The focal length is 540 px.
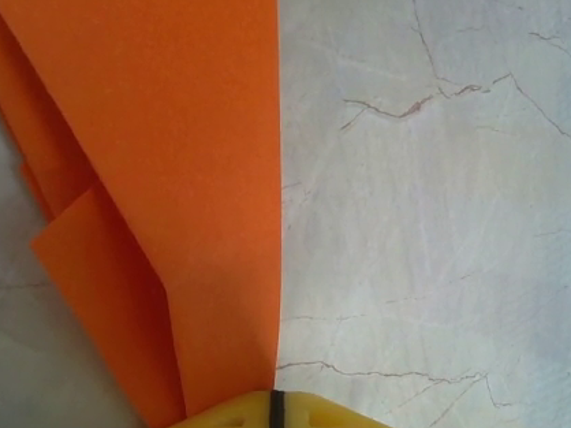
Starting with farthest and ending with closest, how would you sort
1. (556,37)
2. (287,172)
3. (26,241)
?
(556,37) > (287,172) > (26,241)

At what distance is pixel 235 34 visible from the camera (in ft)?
0.252

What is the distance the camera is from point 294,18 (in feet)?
0.288

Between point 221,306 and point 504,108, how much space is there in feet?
0.336

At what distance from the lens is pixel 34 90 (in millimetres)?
60

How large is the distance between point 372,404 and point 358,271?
0.033 metres

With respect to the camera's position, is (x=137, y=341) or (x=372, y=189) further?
(x=372, y=189)

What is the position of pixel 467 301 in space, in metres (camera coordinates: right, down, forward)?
(0.049, 0.024, 0.145)

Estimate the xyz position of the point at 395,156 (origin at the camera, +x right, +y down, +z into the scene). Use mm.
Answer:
(23, -12, 113)

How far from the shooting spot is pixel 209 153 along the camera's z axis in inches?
2.99

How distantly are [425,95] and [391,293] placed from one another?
44 millimetres

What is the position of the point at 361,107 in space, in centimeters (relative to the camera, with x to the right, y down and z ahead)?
(1.4, -2.0, 10.3)

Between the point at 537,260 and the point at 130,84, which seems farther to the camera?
the point at 537,260

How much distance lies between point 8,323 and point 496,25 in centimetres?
12.8

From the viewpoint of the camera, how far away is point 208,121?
75 mm

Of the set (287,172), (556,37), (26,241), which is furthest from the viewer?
(556,37)

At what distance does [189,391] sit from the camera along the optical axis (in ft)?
0.261

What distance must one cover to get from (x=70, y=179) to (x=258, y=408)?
0.044 metres

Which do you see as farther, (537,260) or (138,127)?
(537,260)

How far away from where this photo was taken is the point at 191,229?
7.6 cm

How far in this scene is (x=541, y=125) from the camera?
16.3 centimetres

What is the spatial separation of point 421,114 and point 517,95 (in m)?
0.048

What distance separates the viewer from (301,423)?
0.253 feet
